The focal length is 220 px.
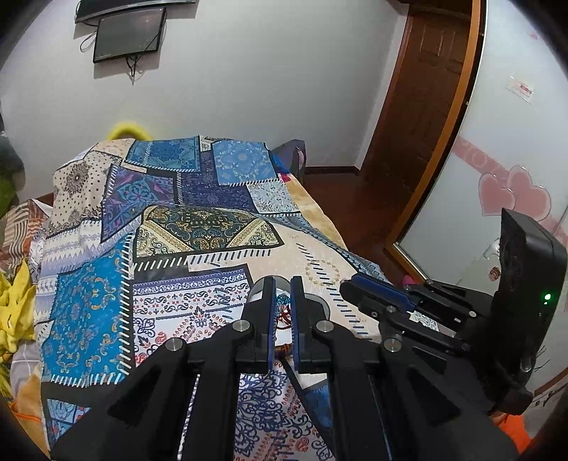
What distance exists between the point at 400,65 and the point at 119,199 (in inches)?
87.92

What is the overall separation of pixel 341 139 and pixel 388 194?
0.683 meters

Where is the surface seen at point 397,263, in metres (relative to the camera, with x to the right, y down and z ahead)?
(0.721, 0.224, 1.251)

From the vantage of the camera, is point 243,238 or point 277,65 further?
point 277,65

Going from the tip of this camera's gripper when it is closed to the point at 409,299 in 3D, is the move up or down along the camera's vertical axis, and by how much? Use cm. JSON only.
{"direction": "down", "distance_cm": 1.9}

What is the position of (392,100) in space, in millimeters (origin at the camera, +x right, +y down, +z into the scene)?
(995, -1178, 1580)

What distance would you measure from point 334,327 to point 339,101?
1.899 meters

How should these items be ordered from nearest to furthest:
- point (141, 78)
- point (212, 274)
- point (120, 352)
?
point (120, 352), point (212, 274), point (141, 78)

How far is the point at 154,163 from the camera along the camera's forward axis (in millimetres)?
574

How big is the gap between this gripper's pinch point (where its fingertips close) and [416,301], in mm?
103

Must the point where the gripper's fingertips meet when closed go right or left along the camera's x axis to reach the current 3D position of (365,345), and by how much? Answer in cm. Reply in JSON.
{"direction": "right", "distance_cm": 3.0}

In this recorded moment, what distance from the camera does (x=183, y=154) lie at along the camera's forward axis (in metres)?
0.663

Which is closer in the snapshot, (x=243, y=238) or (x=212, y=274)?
(x=212, y=274)

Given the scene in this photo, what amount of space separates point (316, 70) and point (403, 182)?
118.3cm

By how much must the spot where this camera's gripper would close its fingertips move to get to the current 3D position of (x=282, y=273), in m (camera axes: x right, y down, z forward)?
(-0.002, 0.030, 0.184)

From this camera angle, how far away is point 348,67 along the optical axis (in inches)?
53.30

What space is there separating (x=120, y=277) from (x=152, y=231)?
0.090 meters

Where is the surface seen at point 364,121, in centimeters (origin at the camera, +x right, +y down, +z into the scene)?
(77.9, -103.7, 183.7)

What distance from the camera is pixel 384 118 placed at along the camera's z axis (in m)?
1.715

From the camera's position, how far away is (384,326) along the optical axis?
11.4 centimetres

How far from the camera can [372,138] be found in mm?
1897

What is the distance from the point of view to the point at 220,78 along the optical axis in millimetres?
1059

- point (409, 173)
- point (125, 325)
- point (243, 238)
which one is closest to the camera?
point (125, 325)

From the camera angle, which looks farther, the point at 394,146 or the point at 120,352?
the point at 394,146

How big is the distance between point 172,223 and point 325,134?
172.2 centimetres

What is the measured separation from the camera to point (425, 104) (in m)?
1.304

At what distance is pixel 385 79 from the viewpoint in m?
1.540
